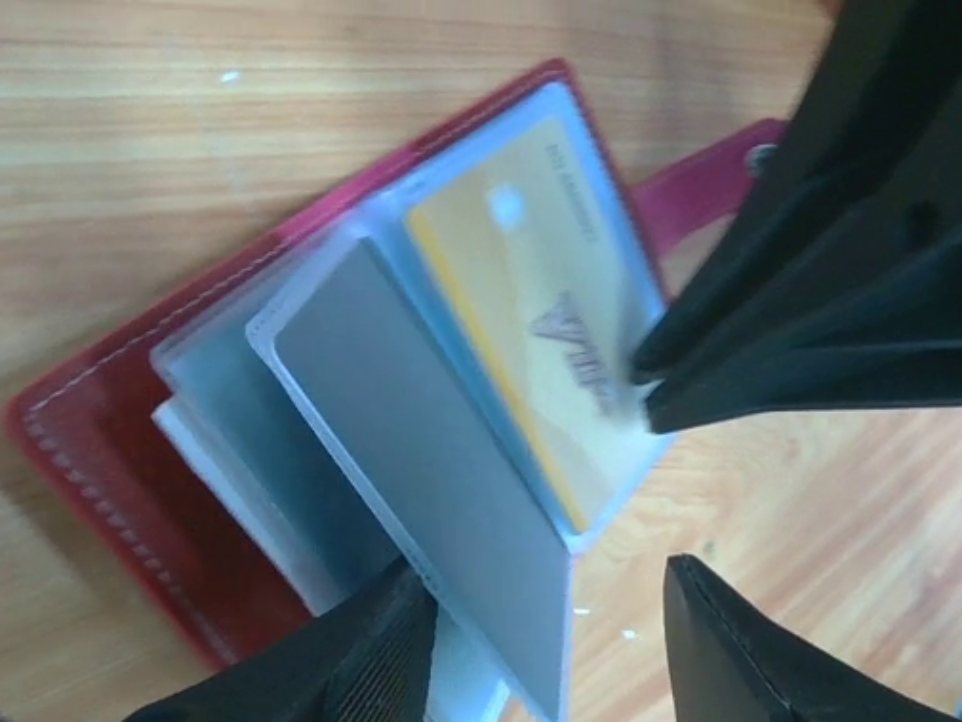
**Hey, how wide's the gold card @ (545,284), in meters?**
0.087 meters

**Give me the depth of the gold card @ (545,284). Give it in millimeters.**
191 millimeters

